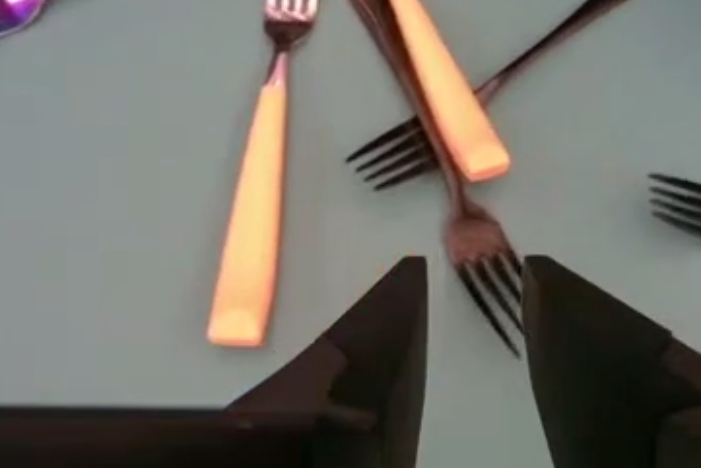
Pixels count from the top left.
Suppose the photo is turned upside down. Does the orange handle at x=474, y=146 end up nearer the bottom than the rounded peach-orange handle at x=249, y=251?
yes
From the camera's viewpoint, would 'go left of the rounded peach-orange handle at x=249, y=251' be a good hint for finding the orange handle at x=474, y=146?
no
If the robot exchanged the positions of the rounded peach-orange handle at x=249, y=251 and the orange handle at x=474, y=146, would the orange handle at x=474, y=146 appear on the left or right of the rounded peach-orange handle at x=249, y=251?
left
